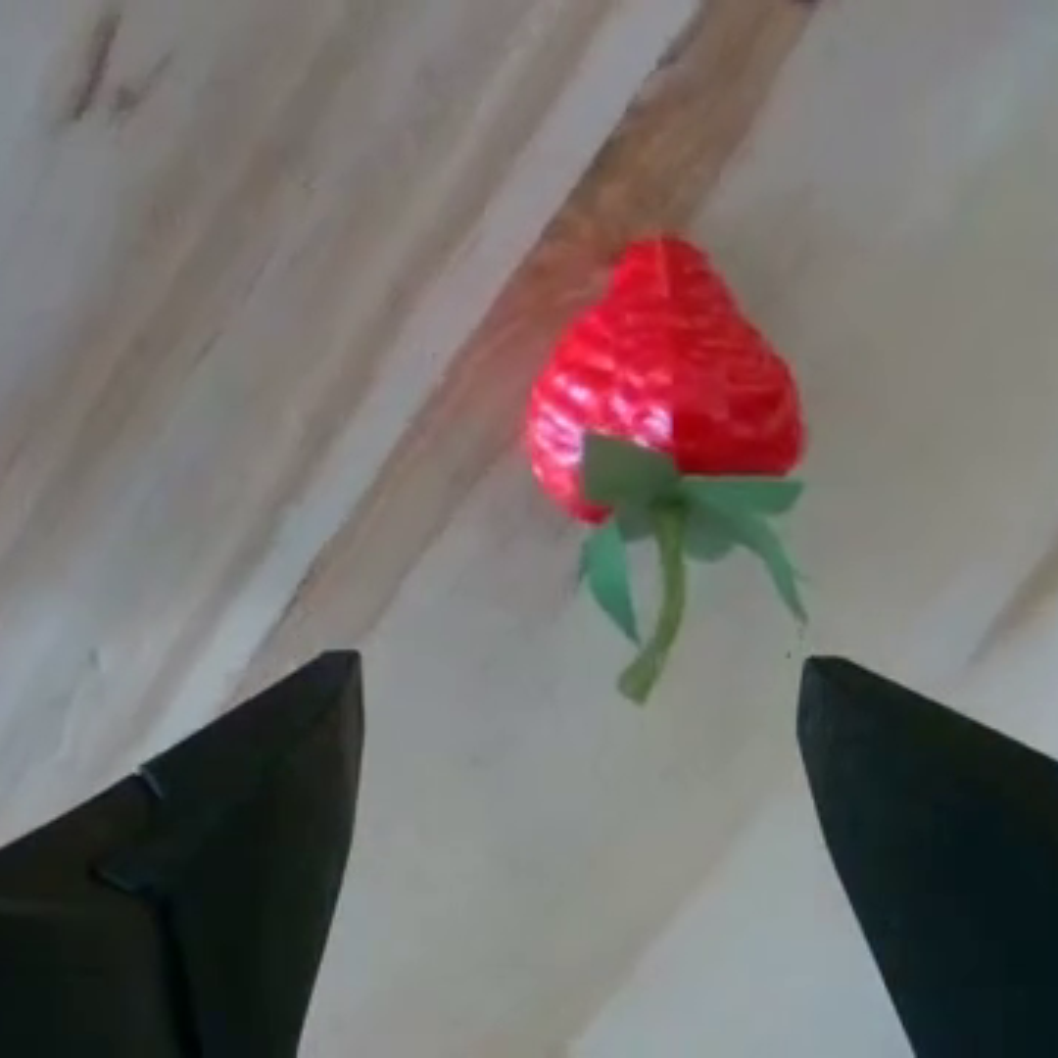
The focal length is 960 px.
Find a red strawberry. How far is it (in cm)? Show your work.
Pixel: (665, 427)
Edge pixels: (560, 503), (797, 407)
Apparent size = sqrt((797 - 560)^2 + (503 - 407)^2) = 256 px
Actual size ≈ 2.8 cm
Depth = focal length * actual size / apparent size = 960 * 2.8 / 256 = 10.5 cm
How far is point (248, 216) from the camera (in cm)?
10.7
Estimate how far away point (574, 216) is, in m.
0.116
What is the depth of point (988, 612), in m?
0.157
